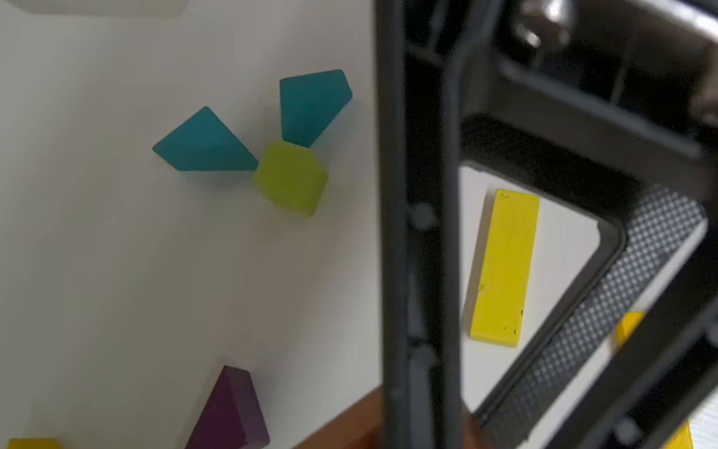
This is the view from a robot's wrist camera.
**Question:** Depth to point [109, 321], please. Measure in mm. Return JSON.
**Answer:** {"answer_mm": 345}

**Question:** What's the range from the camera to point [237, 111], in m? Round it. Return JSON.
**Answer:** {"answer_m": 0.38}

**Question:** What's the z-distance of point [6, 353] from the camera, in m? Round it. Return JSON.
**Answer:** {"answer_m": 0.35}

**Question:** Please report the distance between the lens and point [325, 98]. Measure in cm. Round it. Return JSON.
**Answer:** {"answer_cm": 35}

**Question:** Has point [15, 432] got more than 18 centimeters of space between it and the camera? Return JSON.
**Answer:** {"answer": true}

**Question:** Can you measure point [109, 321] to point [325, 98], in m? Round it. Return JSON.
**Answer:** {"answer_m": 0.18}

